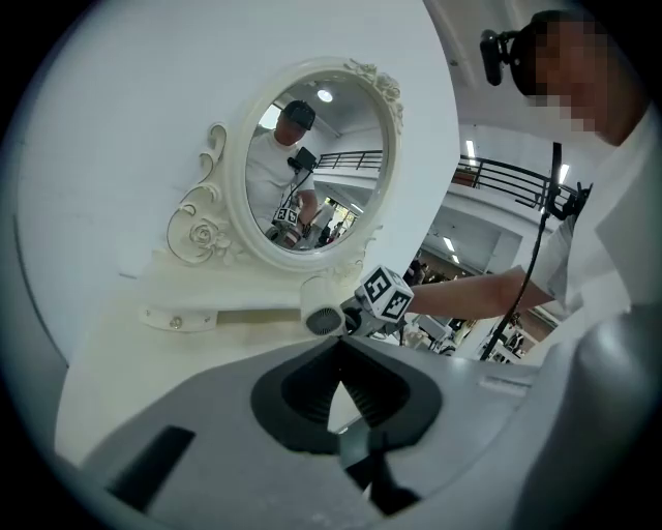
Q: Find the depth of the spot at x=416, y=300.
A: Looks like 0.326 metres.
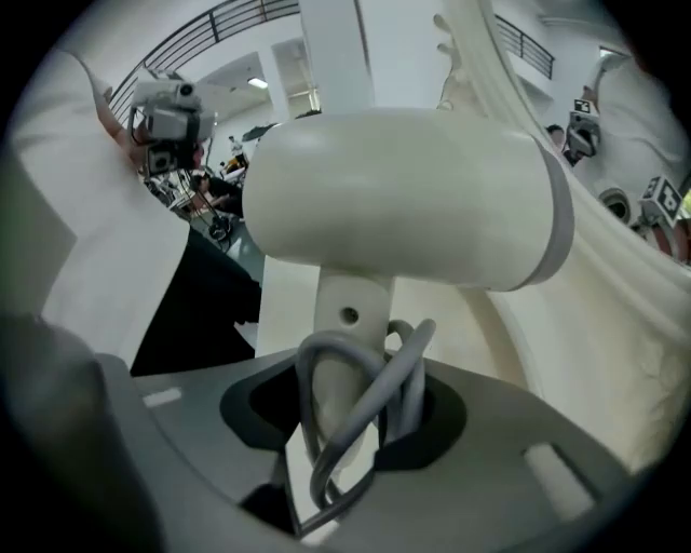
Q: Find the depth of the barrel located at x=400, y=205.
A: Looks like 0.052 metres.
